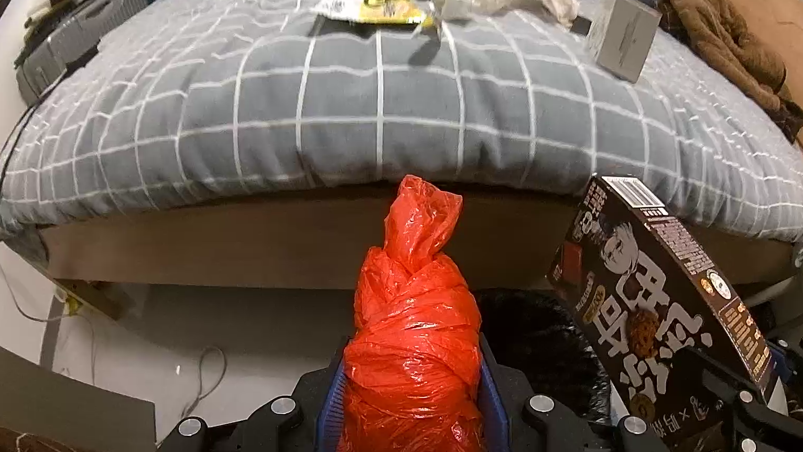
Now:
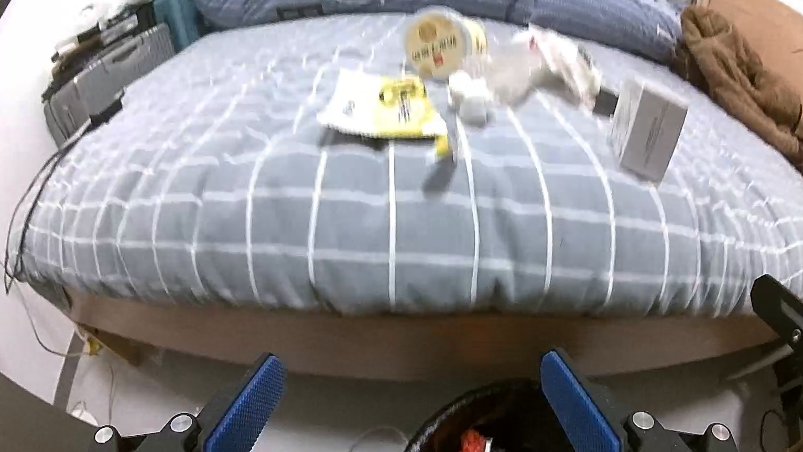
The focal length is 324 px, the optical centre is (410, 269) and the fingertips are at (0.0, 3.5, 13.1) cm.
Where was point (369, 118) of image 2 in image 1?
[355, 12]
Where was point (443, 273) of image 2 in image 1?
[430, 135]
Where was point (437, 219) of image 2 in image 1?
[423, 86]
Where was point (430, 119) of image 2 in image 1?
[414, 15]
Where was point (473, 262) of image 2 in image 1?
[459, 125]
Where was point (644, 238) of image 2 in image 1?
[624, 124]
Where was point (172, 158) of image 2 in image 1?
[157, 68]
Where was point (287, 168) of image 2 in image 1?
[276, 53]
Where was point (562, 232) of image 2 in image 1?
[544, 105]
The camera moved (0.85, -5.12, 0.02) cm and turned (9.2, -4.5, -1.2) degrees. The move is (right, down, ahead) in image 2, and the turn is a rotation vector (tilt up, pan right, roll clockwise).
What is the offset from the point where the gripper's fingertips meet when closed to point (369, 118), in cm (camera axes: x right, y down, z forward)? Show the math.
Match in image 1: (355, 12)
Lens distortion: too large to triangulate
Depth ≈ 21.5 cm
Right of the camera ≈ -3.0 cm
Down from the camera ≈ -10.9 cm
From the fingertips = (right, down, depth) - fingertips = (-3.0, -10.9, 21.5) - (0.0, 3.5, 13.1) = (-3.0, -14.4, 8.4) cm
Between the fingers? no
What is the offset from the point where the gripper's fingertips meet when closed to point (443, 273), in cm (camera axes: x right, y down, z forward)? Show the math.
Match in image 1: (430, 135)
Lens distortion: too large to triangulate
Depth ≈ 18.6 cm
Right of the camera = (x - centre x) · depth / focal length = (443 - 410) · 18.6 / 324 = 1.9 cm
Down from the camera = (y - centre y) · depth / focal length = (273 - 269) · 18.6 / 324 = 0.2 cm
From the fingertips = (right, down, depth) - fingertips = (1.9, 0.2, 18.6) - (0.0, 3.5, 13.1) = (1.9, -3.3, 5.5) cm
Between the fingers? no
